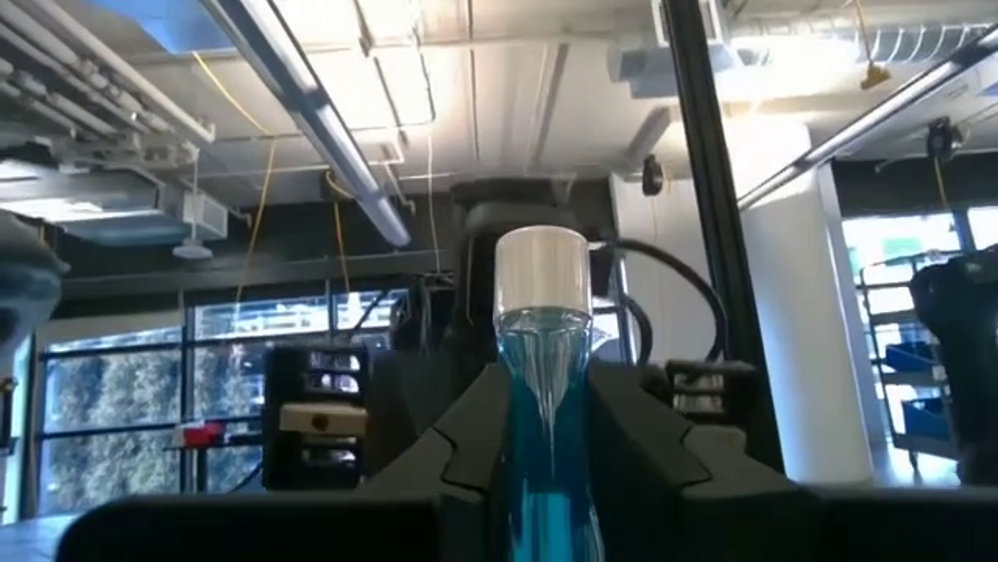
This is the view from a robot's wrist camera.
### What's the gripper-frame vertical offset between the gripper's line and the white cap located at (x=543, y=289), in mm? Answer in a sentence.
In the gripper's frame, the white cap located at (x=543, y=289)'s up/down displacement from the approach line is 21 mm up.

### Tell me the sideways offset of the white cap located at (x=543, y=289) relative to the end effector. I need it in mm. Answer in a sentence.
The horizontal offset in the image from the tool tip to the white cap located at (x=543, y=289) is 2 mm to the left.

